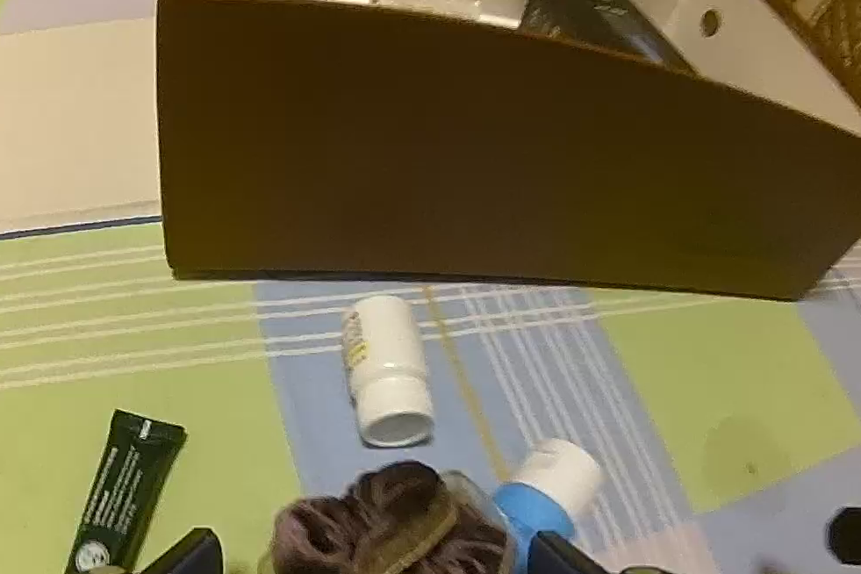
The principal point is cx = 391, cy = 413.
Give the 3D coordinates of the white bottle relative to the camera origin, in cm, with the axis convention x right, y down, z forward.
(0.3, -0.5, 21.7)
